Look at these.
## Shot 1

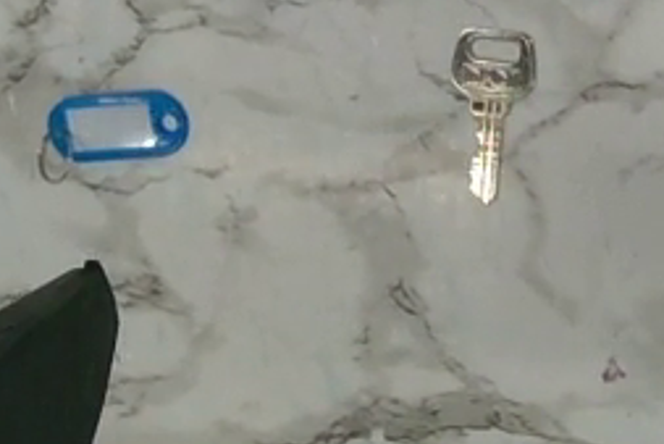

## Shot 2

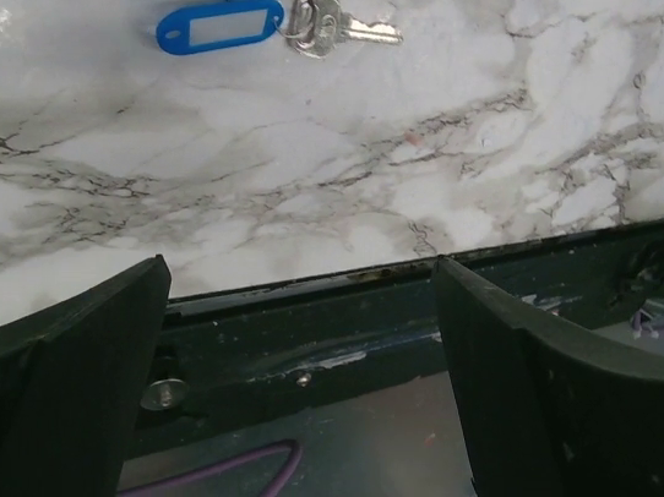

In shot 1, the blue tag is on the left.
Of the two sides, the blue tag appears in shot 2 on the left.
